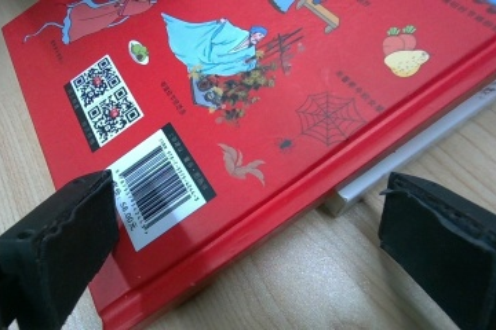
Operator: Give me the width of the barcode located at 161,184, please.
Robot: 0.6 in
